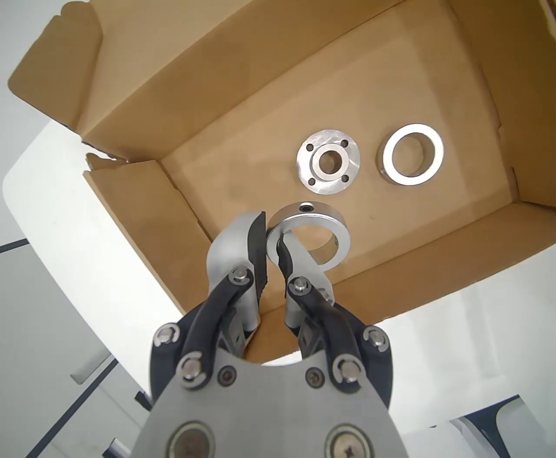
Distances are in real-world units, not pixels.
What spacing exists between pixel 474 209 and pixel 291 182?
0.572ft

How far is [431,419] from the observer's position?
10.57 inches

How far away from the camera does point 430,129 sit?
0.162m

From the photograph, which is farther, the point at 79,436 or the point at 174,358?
the point at 79,436

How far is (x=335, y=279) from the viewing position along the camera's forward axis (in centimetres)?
22.1

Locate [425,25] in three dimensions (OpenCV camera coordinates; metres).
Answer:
(0.127, -0.170, 0.151)

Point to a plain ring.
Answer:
(413, 155)

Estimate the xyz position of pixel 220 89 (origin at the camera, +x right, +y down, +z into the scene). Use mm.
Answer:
(-41, -114, 163)

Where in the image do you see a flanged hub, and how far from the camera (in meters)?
(328, 163), 0.189 meters

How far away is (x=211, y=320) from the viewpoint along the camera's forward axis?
0.228ft

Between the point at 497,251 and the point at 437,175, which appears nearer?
the point at 497,251

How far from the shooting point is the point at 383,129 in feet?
0.580

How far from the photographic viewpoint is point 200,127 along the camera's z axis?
0.191 meters

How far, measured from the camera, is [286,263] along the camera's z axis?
0.105 meters

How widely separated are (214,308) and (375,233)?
18.0cm

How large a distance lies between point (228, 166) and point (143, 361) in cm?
28.5

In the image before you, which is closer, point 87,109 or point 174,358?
point 174,358

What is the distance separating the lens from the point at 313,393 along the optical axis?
2.17 inches

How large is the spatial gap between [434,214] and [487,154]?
69 mm

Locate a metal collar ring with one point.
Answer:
[320, 219]
